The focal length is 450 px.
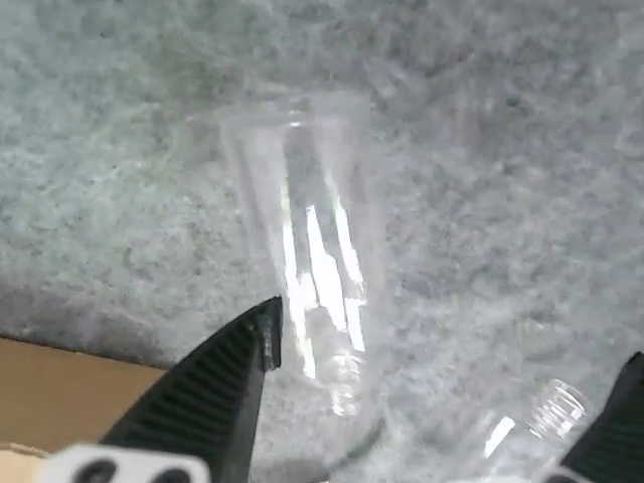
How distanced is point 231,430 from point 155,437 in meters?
0.014

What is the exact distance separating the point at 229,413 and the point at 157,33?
0.115 meters

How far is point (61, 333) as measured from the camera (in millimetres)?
183

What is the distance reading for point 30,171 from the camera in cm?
15.8

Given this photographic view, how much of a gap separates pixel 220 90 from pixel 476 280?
116mm

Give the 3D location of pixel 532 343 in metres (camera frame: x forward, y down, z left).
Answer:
(0.188, 0.042, -0.083)

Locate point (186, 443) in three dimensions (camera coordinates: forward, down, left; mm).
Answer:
(82, 36, 26)

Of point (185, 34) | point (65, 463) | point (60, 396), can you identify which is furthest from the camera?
point (60, 396)

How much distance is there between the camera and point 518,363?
0.192 metres

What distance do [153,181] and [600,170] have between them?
0.156 m

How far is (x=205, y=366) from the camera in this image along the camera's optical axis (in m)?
0.101

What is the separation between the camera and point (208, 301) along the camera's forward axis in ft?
0.581

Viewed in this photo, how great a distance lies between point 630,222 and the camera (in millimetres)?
168

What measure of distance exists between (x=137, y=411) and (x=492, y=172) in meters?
0.130

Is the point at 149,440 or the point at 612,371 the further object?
the point at 612,371

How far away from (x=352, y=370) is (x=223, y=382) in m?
0.102

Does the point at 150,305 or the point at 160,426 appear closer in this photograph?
the point at 160,426

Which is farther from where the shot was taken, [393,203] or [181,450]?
[393,203]

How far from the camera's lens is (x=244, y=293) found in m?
0.176

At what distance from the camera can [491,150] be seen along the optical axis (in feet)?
0.509

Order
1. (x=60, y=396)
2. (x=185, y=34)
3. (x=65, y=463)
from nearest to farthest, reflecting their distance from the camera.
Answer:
1. (x=65, y=463)
2. (x=185, y=34)
3. (x=60, y=396)

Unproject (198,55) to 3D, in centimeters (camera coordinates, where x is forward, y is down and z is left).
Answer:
(14.2, -5.8, 4.2)

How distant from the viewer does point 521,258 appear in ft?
0.565
